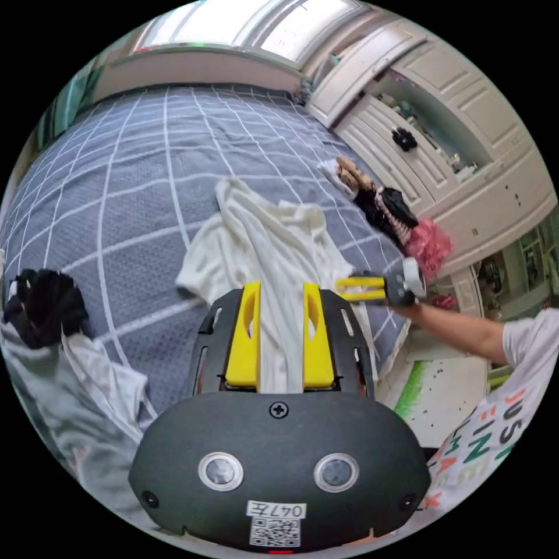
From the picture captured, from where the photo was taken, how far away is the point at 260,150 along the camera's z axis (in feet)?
1.783

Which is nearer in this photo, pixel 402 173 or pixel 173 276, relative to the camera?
pixel 173 276

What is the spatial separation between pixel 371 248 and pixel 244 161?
61.7 centimetres

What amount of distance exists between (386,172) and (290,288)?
123.9 cm

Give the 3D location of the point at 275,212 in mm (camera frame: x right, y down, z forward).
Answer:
(-16, -197, 426)

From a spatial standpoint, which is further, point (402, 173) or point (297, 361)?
point (402, 173)

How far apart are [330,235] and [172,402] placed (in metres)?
0.612

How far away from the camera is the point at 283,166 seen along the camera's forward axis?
1.839 feet

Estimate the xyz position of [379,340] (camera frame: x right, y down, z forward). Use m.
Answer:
(0.343, 0.195, 0.493)

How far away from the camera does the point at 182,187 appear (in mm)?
333

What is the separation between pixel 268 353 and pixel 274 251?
0.761 ft

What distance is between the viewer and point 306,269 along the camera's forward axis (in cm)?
42.5

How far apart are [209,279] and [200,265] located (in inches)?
1.33

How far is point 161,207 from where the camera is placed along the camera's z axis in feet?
0.957

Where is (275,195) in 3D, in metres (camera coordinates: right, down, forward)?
(-0.020, -0.281, 0.476)

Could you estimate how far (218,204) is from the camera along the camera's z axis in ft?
1.210

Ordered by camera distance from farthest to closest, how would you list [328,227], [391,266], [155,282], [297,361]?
[391,266], [328,227], [297,361], [155,282]

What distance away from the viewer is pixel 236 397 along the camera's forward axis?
4.9cm

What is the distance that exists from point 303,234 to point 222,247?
242mm

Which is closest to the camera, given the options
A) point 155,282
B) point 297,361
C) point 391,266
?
point 155,282

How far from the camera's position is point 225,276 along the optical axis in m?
0.318

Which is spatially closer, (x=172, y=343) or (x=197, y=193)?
(x=172, y=343)

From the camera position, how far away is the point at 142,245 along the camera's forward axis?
0.253 m
